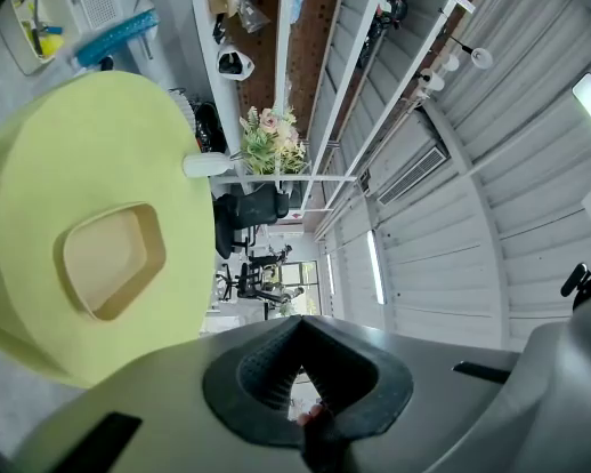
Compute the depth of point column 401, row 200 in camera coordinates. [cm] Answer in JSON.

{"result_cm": 266.5}

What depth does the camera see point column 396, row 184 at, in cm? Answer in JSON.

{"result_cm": 229.7}

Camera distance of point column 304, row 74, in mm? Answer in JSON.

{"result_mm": 1423}

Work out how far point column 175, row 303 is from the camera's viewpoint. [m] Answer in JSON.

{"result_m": 0.359}

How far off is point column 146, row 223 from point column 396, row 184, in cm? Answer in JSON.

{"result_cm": 280.8}

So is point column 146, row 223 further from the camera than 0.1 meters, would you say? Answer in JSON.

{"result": true}

